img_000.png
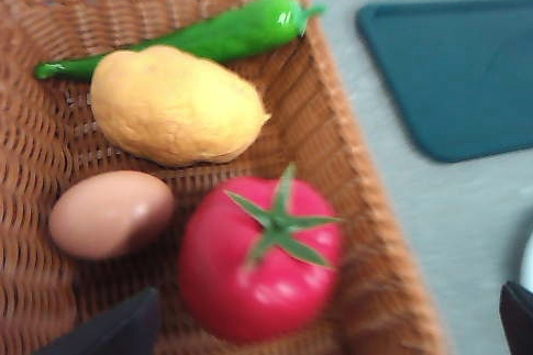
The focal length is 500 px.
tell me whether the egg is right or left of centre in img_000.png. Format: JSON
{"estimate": "left"}

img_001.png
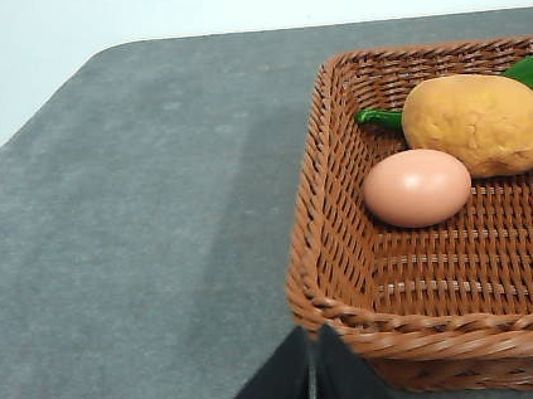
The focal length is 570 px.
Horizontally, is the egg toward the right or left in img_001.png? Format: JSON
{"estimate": "right"}

